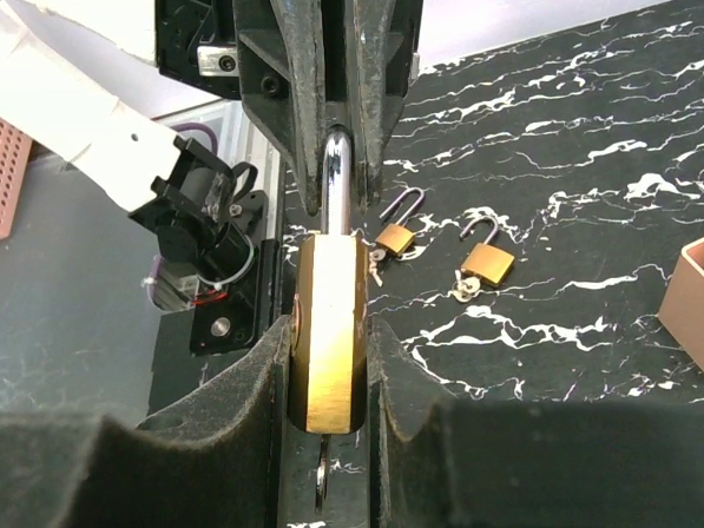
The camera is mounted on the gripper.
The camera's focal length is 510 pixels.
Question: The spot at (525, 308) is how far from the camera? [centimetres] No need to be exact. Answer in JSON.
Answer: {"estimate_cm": 42}

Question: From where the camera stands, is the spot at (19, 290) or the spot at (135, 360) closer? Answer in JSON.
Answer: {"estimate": "spot at (135, 360)"}

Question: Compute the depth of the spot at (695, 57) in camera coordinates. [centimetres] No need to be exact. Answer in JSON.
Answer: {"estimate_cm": 52}

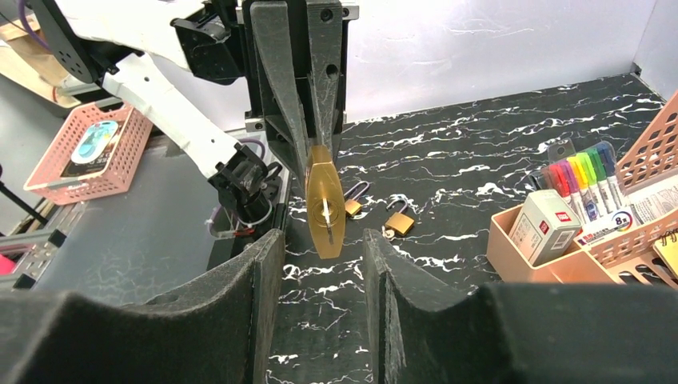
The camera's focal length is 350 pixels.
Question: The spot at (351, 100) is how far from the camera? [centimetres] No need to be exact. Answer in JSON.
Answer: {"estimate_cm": 81}

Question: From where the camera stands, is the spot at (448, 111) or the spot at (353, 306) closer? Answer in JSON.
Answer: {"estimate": "spot at (353, 306)"}

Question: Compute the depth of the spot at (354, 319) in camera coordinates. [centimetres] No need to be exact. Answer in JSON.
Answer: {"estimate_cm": 48}

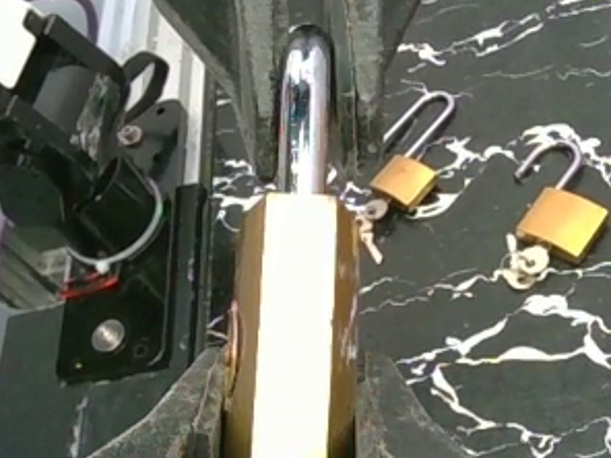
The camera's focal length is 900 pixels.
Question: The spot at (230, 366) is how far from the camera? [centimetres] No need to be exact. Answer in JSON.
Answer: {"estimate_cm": 12}

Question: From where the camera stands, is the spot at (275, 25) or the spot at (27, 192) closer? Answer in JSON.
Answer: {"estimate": "spot at (275, 25)"}

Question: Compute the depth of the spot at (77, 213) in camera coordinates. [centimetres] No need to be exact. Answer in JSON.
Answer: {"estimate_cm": 50}

